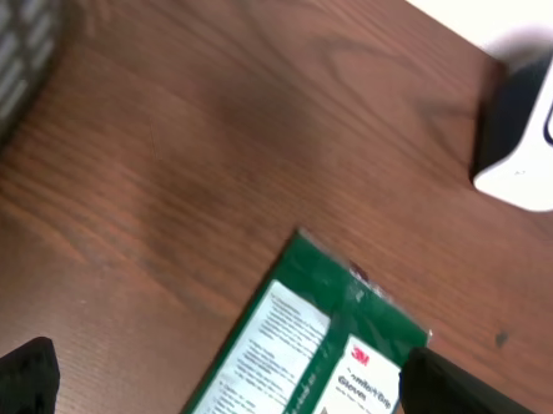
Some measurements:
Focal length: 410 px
The mint-green packet at x=267, y=374, left or right of the fingertips, and how much? Answer in a sentence. Seen from the wrist camera, the mint-green packet at x=267, y=374 is offset from the fingertips by 0.9 inches right.
how far is the mint-green packet at x=267, y=374 off the gripper line vertically in the hand cam
Answer in a sentence. In the wrist camera image, the vertical offset of the mint-green packet at x=267, y=374 from the gripper's pointing line is 5.4 inches down.
Range to the mint-green packet at x=267, y=374? Answer in a sentence. The camera is separated from the mint-green packet at x=267, y=374 by 10.7 inches.
